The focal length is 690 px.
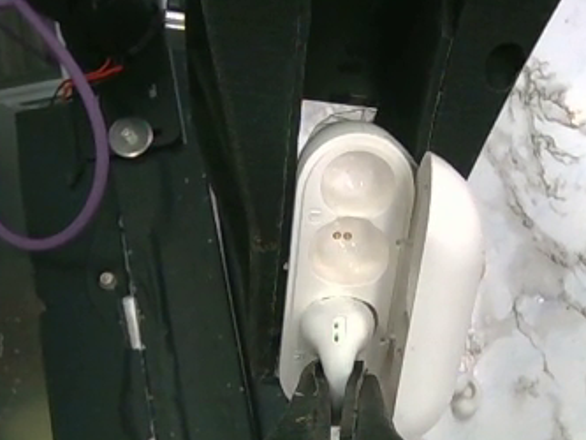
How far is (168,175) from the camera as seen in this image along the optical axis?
49.3cm

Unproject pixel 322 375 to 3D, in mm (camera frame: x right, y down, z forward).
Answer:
(6, 31, 136)

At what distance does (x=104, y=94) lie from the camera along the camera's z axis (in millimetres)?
512

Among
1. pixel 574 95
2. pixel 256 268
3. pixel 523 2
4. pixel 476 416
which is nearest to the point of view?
pixel 523 2

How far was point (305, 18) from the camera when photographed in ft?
0.430

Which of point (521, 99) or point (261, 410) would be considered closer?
point (261, 410)

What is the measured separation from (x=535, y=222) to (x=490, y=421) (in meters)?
0.138

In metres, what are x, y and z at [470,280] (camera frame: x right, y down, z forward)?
(0.035, 0.012, 0.131)

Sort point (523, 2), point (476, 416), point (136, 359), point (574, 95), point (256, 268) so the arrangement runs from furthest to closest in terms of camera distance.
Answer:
point (574, 95)
point (136, 359)
point (476, 416)
point (256, 268)
point (523, 2)

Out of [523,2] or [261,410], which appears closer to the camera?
[523,2]

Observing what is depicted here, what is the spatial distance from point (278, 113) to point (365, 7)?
1.64 inches

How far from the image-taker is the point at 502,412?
41.8cm

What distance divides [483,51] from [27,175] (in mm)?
427

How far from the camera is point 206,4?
129 millimetres

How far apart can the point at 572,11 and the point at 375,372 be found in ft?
1.461

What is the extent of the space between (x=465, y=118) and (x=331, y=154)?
1.15 inches

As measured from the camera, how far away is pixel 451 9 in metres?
0.134

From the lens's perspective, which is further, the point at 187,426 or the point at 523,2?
the point at 187,426

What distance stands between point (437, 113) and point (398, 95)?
0.027 metres

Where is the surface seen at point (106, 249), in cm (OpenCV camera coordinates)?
(-12.3, 2.1, 47.8)

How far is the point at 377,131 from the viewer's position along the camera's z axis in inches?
5.51

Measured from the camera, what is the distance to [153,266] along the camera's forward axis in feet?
1.551

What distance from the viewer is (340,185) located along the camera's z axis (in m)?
0.142
